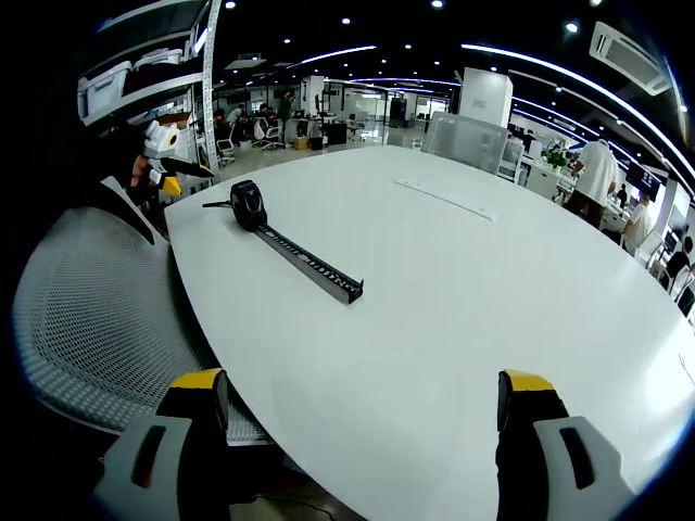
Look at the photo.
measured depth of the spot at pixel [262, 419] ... 16.1 centimetres
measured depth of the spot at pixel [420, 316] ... 26.6 centimetres
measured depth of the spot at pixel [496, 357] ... 21.6 centimetres
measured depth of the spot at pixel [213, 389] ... 7.6 centimetres
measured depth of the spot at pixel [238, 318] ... 24.8 centimetres
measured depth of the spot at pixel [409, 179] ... 67.9 centimetres
